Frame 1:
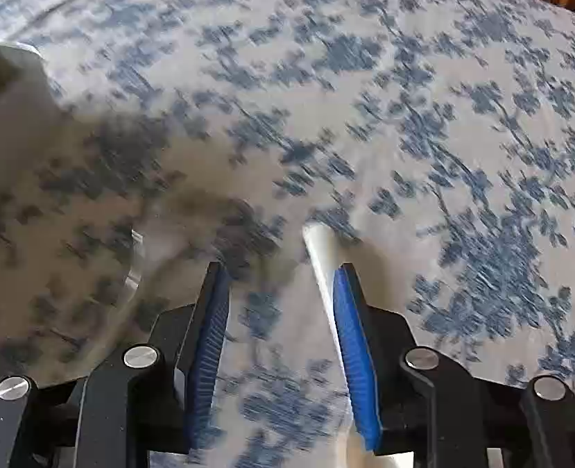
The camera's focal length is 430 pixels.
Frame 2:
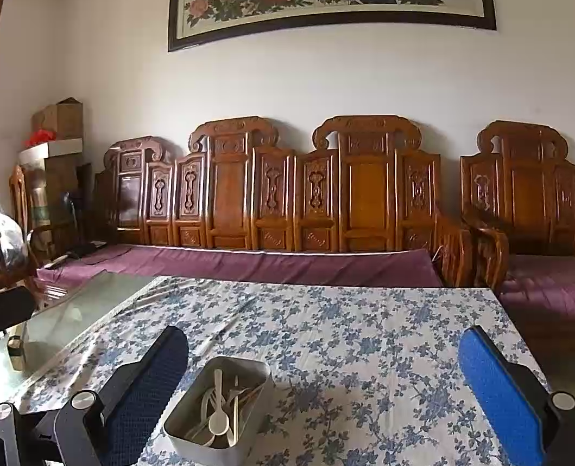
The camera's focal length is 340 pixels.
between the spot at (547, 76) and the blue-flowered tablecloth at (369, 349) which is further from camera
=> The spot at (547, 76).
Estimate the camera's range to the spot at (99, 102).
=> 194.1cm.
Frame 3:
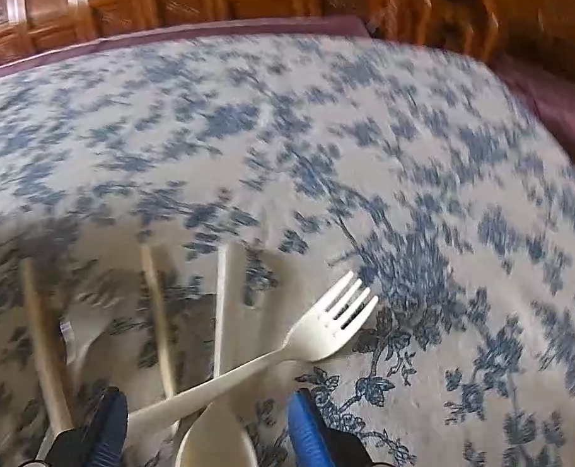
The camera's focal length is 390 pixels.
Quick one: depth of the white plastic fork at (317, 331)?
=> 17.9cm.
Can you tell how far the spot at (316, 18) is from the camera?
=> 104.1cm.
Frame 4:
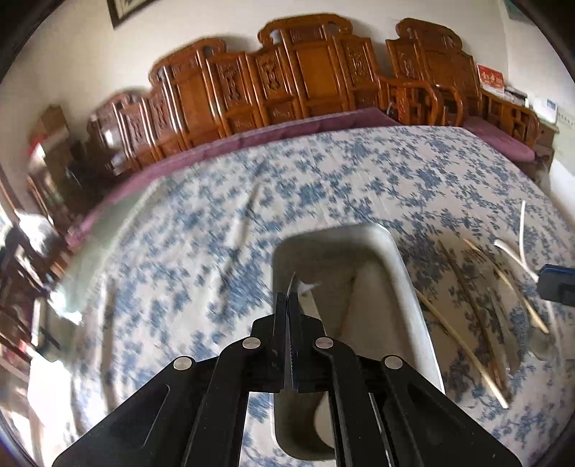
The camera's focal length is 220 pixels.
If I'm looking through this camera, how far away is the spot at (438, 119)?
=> 55.5cm.
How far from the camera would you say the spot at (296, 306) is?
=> 10.9cm.
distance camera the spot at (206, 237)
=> 35.2cm.
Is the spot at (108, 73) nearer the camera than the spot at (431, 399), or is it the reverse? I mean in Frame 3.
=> The spot at (431, 399).
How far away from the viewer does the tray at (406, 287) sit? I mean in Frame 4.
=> 17.2cm.
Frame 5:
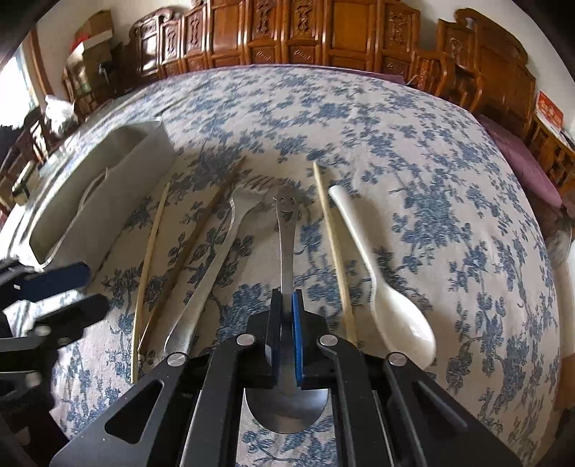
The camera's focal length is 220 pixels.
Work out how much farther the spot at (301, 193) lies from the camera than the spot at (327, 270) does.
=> 4.0cm.
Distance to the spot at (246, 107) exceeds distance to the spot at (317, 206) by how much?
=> 12.4cm.
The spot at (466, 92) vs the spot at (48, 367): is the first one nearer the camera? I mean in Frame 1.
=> No.
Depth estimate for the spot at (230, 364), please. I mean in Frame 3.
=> 16.7cm.
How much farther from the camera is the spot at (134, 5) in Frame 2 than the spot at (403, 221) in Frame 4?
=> 141.2cm.
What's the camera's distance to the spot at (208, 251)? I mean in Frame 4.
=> 32.6cm.
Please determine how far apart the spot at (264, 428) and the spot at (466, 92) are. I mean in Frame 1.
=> 27.5cm.
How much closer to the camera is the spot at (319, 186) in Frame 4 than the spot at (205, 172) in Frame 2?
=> 139.3cm.
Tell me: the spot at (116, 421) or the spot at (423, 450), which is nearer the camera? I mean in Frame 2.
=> The spot at (116, 421).
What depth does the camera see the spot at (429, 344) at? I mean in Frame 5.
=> 10.6cm.
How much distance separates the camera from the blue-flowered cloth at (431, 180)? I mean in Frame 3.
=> 27.8cm.
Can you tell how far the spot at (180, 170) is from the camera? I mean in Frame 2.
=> 182.7cm.
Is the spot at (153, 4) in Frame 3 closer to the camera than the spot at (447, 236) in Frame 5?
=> No.
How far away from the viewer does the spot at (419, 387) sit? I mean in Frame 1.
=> 7.5cm.
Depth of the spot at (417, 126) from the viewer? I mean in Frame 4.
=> 51.7cm.
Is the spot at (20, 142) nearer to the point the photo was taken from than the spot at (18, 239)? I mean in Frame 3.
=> No.
